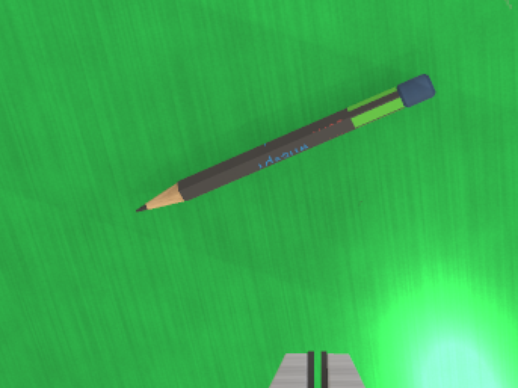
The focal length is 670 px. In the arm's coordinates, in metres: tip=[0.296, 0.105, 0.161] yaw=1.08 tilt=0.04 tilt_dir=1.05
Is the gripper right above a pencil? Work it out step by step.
Pencil: pixel (296, 141)
Where the gripper would land: (303, 132)
Error right in the picture ≈ -0.002 m
Error up in the picture ≈ -0.002 m
Picture right, in the arm's axes = (cos(yaw), sin(yaw)) = (cos(1.08), sin(1.08)) = (0.471, 0.882)
Picture up, in the arm's axes = (-sin(yaw), cos(yaw)) = (-0.882, 0.471)
Move = error right · picture right + error up · picture up = -0.002 · (0.471, 0.882) + (-0.002) · (-0.882, 0.471) = (0.001, -0.003) m
Goal = tip + move = (0.296, 0.105) + (0.001, -0.003) = (0.297, 0.102) m
Distance to move = √(0.001² + (-0.003)²) = 0.003 m
Lined up (within 0.02 m)? 0.003 < 0.02, so yes
